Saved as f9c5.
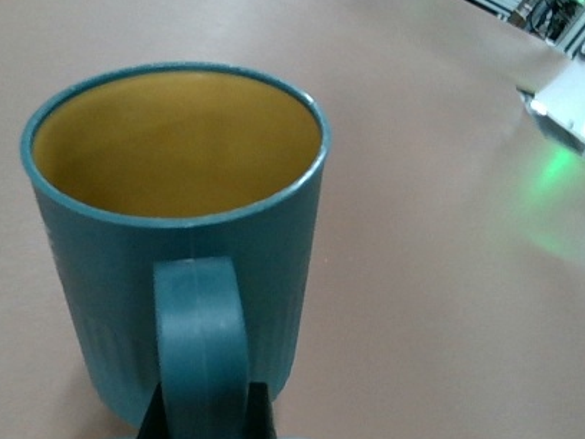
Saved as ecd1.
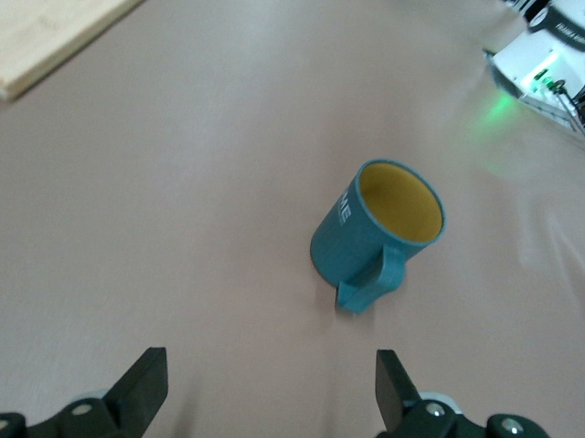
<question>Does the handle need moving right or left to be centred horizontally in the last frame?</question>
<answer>left</answer>
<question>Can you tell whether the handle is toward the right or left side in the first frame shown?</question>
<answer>left</answer>
